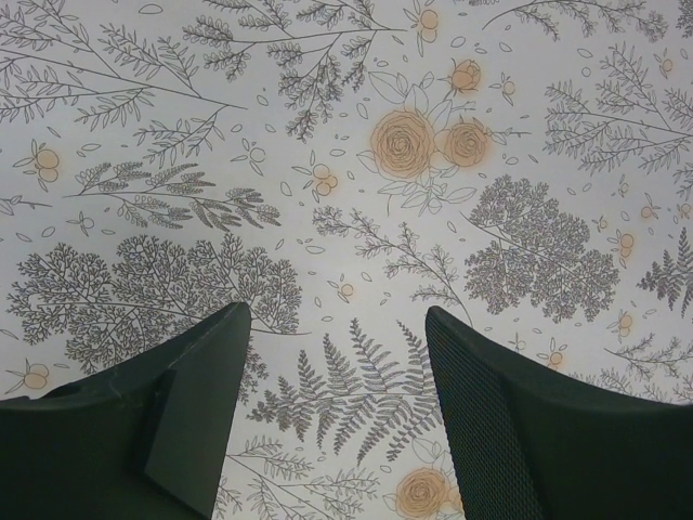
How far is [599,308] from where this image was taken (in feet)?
0.982

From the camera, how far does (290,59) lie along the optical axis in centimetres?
23.0

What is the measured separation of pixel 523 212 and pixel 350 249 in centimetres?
11.7

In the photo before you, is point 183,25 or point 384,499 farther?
point 384,499

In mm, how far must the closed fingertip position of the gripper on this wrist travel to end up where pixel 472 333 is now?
52

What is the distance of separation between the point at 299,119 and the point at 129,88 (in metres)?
0.089

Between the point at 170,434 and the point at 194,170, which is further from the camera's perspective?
the point at 194,170

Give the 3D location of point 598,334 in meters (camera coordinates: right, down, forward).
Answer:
(0.188, 0.051, 0.303)

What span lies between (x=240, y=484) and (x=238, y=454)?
0.070ft

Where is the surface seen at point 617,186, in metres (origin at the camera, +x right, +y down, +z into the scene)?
(0.190, -0.052, 0.285)

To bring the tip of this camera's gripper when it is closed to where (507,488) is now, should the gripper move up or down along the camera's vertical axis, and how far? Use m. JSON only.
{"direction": "down", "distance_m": 0.023}

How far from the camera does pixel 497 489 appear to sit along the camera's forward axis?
0.267 feet

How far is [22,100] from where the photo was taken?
20.8 centimetres

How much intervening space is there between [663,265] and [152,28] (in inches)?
14.32

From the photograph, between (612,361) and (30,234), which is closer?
(30,234)

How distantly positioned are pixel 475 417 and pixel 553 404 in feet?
0.106

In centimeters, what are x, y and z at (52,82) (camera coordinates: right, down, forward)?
(-14.3, -9.0, 21.0)

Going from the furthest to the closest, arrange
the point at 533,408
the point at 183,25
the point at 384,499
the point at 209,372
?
1. the point at 384,499
2. the point at 183,25
3. the point at 209,372
4. the point at 533,408

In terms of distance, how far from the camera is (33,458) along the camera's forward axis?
5.1cm

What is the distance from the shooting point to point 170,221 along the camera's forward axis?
0.232m

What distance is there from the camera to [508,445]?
0.076 meters

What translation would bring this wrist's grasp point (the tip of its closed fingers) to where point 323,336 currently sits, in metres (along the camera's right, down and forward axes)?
(-0.008, 0.026, 0.112)

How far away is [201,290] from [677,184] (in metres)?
0.328

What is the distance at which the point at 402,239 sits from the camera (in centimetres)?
26.1

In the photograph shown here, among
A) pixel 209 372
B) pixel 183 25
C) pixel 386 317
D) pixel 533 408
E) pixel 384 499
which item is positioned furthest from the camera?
pixel 384 499

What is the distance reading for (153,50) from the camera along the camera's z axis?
0.709 feet

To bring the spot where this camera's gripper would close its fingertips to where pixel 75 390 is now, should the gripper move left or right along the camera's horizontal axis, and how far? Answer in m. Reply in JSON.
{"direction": "left", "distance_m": 0.046}
